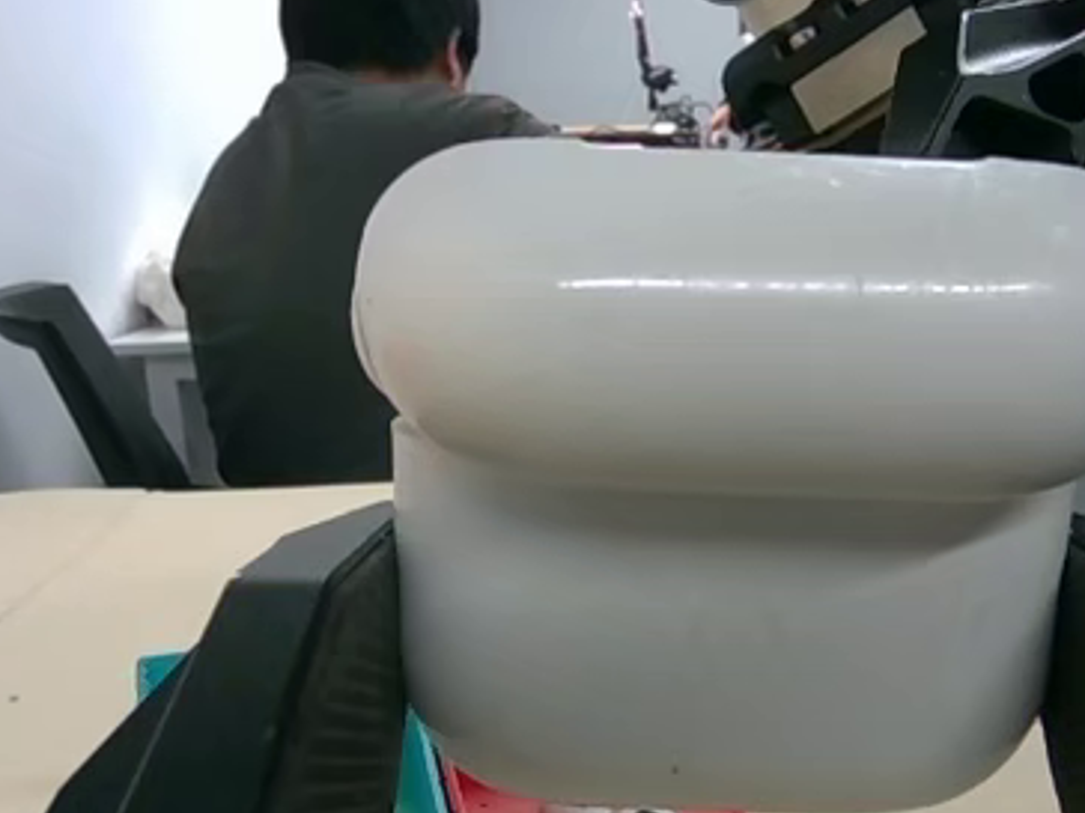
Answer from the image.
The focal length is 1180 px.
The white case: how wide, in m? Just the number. 0.050
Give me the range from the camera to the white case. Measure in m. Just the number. 0.080
